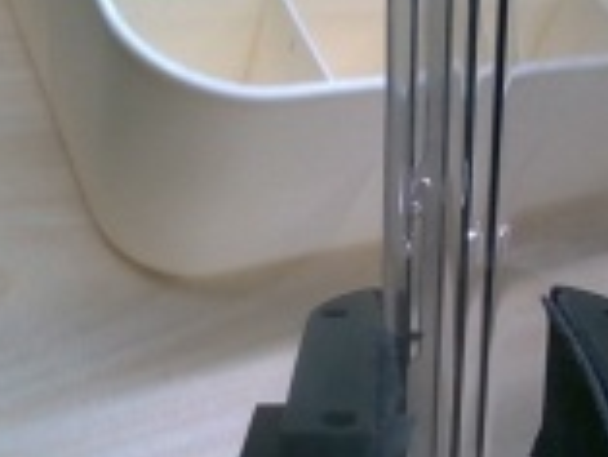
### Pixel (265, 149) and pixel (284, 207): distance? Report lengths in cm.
Around 2.9 centimeters, point to point.

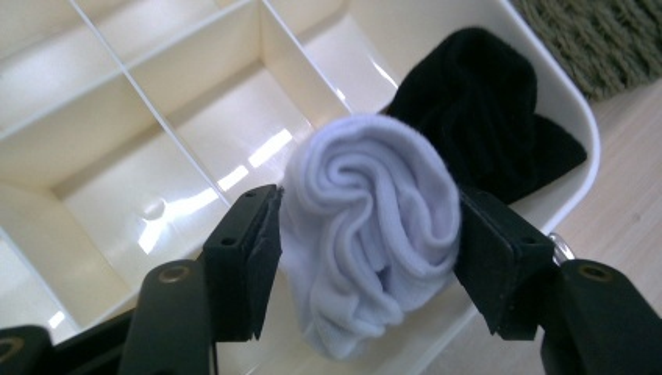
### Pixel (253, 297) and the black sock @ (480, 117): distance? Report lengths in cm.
Around 9.6 centimeters, point to point.

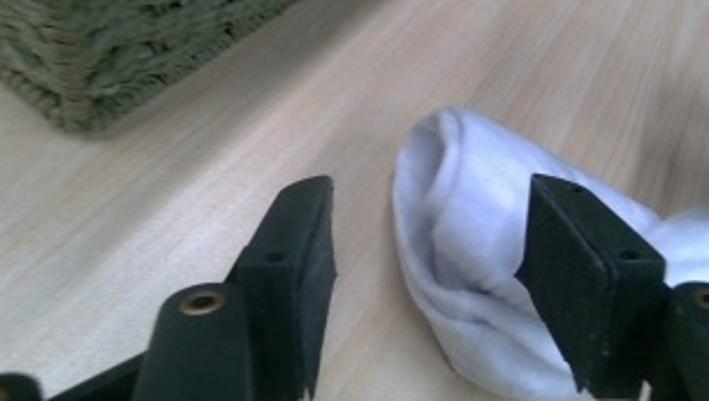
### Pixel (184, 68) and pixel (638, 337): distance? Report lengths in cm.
Around 14.0 centimeters, point to point.

